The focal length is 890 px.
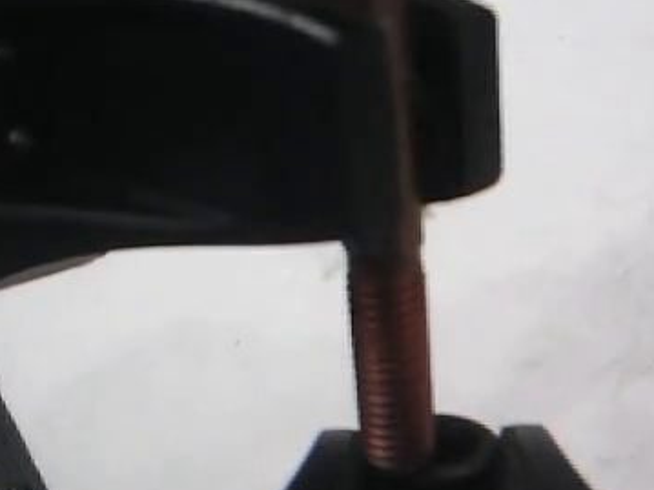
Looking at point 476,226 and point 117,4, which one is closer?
point 117,4

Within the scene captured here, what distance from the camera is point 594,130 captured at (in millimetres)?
470

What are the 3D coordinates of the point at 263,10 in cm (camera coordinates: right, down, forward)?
(-0.6, -2.3, 9.0)

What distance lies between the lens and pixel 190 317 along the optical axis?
0.505 meters

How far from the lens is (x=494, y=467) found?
107 millimetres

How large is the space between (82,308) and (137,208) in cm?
44.8

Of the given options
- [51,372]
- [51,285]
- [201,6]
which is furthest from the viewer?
[51,285]

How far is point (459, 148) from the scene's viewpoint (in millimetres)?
101

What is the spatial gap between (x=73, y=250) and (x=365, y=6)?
0.059 m

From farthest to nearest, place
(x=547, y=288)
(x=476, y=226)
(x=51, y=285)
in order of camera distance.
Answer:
(x=51, y=285), (x=476, y=226), (x=547, y=288)

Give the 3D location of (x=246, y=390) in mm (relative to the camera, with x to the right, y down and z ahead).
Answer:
(-39, 73, 454)

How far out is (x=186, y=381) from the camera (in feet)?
1.555

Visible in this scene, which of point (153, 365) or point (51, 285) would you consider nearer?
point (153, 365)

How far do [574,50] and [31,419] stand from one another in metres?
0.367

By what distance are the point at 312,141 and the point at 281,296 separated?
0.398 meters

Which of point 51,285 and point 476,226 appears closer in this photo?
point 476,226

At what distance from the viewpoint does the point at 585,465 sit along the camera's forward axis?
353mm

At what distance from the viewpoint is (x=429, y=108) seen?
99mm

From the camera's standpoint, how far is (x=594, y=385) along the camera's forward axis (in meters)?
0.373

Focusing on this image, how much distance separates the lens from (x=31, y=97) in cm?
11.9

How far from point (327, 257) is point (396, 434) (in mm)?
385

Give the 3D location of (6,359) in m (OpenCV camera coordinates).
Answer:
(-0.183, 0.066, 0.545)

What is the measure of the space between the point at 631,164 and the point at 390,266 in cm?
37.9
